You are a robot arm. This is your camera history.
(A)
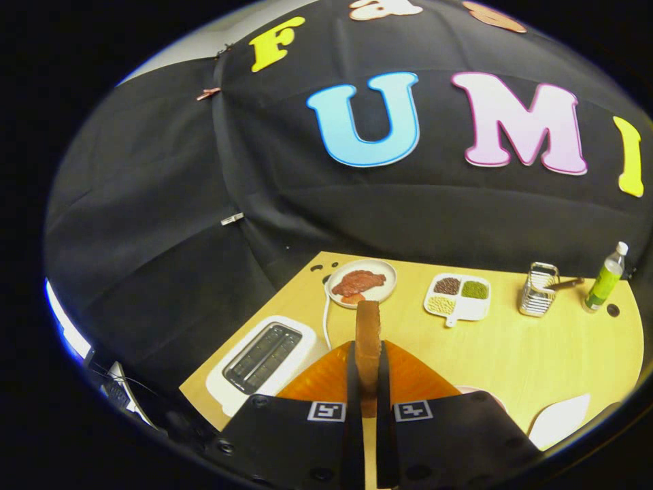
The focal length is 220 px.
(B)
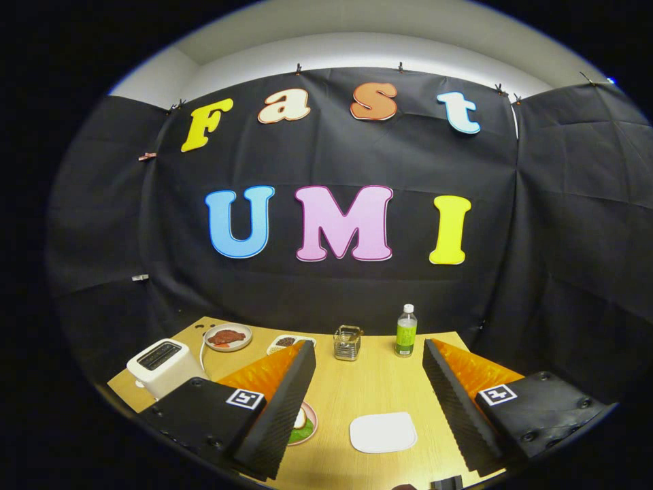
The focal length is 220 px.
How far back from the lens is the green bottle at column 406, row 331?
592 mm
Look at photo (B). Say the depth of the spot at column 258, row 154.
858 mm
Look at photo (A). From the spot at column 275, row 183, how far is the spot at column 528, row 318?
1003 mm
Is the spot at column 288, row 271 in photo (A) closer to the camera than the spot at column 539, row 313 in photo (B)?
no
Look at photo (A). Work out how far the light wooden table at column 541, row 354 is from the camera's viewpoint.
228 mm
